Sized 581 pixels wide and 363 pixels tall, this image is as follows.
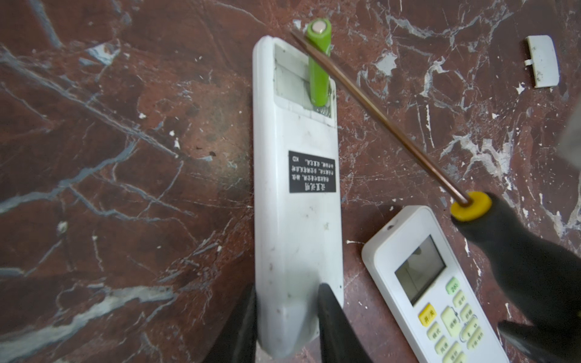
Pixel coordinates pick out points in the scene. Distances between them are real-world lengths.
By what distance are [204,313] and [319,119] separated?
11.1 centimetres

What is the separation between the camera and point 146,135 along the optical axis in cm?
10.3

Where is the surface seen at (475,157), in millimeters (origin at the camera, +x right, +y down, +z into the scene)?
(157, -19, 171)

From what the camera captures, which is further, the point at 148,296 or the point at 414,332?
the point at 414,332

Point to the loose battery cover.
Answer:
(542,60)

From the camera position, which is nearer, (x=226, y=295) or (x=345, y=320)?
(x=345, y=320)

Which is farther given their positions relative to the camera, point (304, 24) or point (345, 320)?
point (304, 24)

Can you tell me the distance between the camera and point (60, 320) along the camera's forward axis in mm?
89

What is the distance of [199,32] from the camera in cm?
11.4

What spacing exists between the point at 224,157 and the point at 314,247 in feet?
0.216

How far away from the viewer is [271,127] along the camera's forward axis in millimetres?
88

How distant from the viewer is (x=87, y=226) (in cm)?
9.4

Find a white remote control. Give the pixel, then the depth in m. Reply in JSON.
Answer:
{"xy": [295, 219], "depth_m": 0.089}

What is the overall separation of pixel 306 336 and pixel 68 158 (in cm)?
13.1

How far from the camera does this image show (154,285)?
0.327ft

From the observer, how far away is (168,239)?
0.103 metres

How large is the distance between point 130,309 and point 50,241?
45 millimetres

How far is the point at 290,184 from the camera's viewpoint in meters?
0.089

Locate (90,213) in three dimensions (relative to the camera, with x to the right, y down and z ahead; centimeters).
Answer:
(-9.2, 1.4, 9.5)
